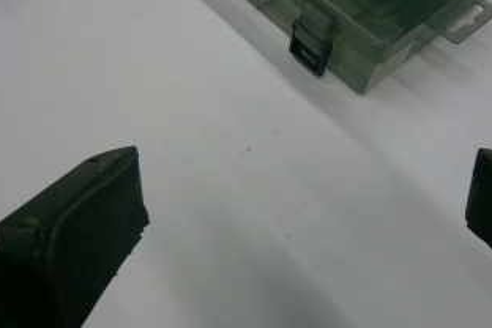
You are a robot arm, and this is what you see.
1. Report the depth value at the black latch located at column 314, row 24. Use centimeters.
About 18.3 cm.
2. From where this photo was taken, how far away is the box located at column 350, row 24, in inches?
About 6.7 in.
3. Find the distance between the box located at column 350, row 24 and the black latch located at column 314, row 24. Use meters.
About 0.022 m.
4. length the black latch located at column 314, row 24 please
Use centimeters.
About 3.8 cm.
